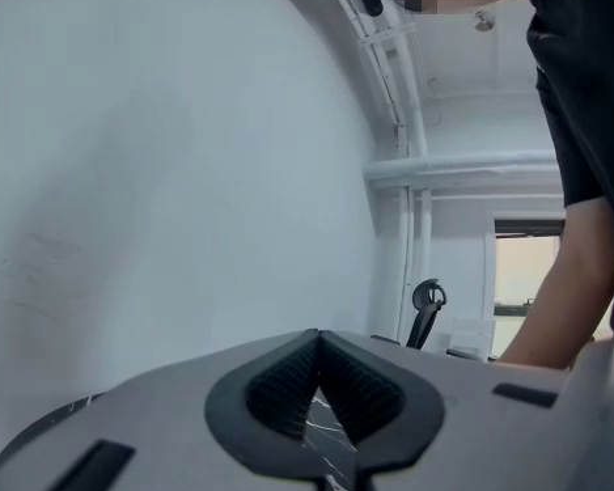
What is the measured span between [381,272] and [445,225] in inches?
30.83

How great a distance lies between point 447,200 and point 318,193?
1.413 m

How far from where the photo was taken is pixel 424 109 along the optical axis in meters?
1.682

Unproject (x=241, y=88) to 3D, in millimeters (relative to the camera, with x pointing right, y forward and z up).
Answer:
(-264, 625, 609)

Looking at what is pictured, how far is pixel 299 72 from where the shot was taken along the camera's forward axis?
87.5 centimetres

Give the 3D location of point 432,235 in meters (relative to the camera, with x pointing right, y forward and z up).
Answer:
(1.193, 1.669, 0.091)

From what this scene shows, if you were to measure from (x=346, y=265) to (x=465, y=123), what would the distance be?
189.0 centimetres

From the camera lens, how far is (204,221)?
587mm

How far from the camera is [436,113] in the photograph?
1.609 m

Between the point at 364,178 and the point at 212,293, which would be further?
the point at 364,178

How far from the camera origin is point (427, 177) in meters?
1.478

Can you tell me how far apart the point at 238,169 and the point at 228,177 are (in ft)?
0.185

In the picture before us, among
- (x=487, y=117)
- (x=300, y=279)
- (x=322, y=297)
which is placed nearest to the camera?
(x=300, y=279)

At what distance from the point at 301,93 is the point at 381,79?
0.949 metres

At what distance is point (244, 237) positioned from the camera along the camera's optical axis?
2.342ft

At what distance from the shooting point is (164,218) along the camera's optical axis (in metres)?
0.486

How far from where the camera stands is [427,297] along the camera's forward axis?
0.982 metres

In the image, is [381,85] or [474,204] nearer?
[381,85]

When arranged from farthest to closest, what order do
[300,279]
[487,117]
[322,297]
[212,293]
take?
[487,117] > [322,297] > [300,279] > [212,293]

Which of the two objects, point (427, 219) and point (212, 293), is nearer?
point (212, 293)

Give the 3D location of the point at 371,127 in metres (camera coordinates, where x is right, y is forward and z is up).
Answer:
(0.664, 1.803, 1.237)

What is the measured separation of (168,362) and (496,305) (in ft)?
7.964

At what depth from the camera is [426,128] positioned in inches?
65.25
